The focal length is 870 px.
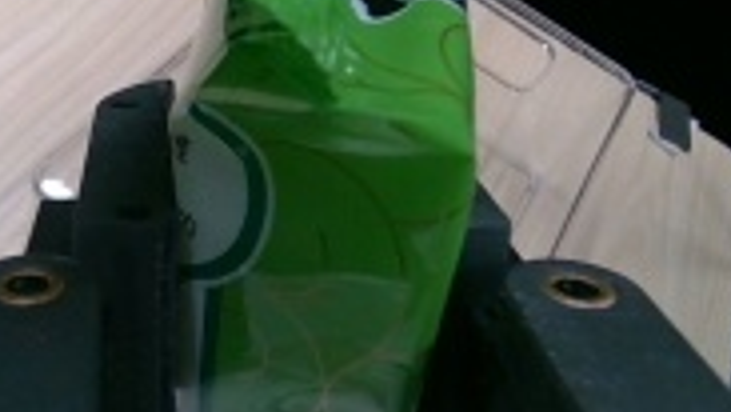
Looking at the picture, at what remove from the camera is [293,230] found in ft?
0.242

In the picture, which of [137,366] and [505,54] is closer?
[137,366]

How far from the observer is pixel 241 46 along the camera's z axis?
66mm

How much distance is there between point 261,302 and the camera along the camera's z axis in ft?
0.257

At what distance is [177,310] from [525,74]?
1.571 feet

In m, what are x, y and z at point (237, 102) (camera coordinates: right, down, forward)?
(-0.010, -0.008, 0.067)

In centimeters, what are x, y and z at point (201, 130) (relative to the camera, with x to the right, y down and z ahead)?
(-1.3, -0.6, 6.9)

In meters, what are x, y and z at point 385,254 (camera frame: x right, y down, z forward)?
(0.001, 0.004, 0.075)

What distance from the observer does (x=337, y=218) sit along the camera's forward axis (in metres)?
0.073

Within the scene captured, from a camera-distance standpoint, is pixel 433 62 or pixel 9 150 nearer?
pixel 433 62

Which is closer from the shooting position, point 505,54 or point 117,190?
point 117,190

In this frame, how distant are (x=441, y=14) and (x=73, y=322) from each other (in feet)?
0.131

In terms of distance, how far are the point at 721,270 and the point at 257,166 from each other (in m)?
0.479

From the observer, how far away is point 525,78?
0.538m

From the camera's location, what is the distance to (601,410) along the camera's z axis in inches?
2.64

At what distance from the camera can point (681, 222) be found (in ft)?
1.700

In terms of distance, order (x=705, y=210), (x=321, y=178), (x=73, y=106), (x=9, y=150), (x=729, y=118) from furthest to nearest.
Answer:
(x=729, y=118)
(x=705, y=210)
(x=73, y=106)
(x=9, y=150)
(x=321, y=178)

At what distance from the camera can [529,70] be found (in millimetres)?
543

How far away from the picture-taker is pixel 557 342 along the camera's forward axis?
7.5 centimetres

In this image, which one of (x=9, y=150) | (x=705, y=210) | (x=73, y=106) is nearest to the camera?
(x=9, y=150)
